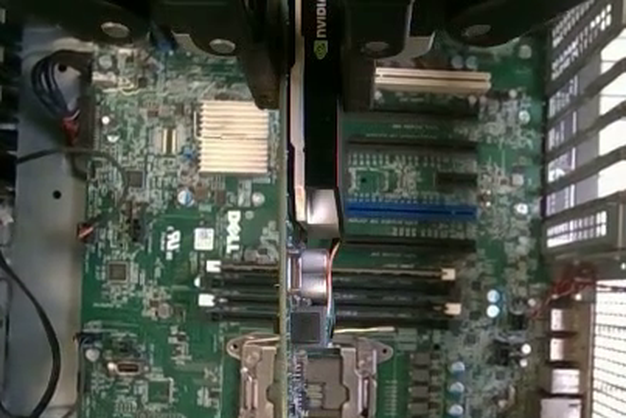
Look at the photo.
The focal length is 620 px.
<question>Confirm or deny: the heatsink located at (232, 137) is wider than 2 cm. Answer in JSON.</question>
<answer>{"result": true}</answer>
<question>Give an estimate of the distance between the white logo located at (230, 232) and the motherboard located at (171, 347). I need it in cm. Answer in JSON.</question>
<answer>{"result_cm": 8.0}</answer>
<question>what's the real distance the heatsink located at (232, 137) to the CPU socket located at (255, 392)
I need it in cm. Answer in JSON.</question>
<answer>{"result_cm": 15.6}</answer>
